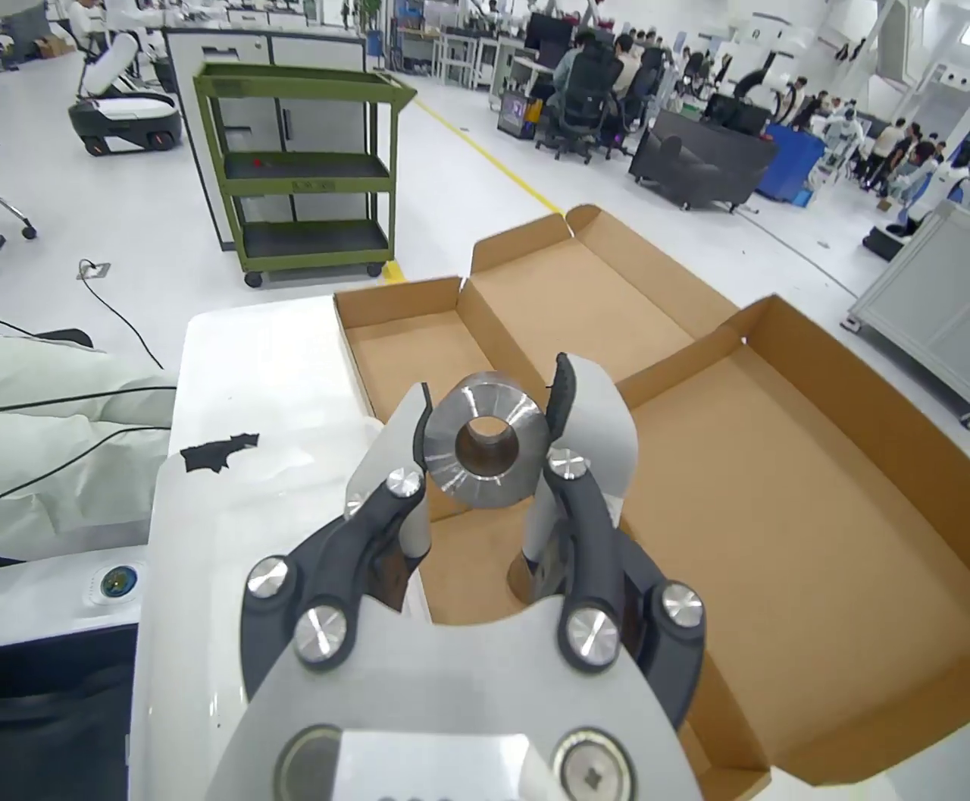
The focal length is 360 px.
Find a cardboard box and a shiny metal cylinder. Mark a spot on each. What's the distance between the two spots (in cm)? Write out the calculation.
Cardboard box: at (790, 488), depth ~ 29.0 cm
Shiny metal cylinder: at (483, 466), depth ~ 11.0 cm
Gap across the image ~ 27.3 cm
Depth gap = 29.0 - 11.0 = 18.0 cm
Distance = sqrt(gap across the image**2 + depth gap**2) = sqrt(27.3**2 + 18.0**2) = 32.7 cm
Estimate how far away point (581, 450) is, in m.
0.096
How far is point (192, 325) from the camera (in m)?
0.549
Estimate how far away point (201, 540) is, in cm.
35.5
